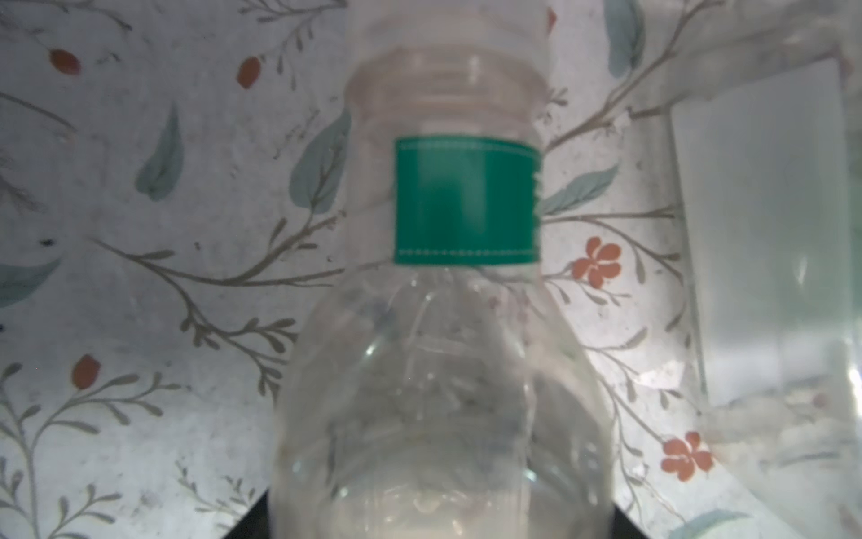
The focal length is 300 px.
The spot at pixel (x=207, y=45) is 0.0 cm above the table.
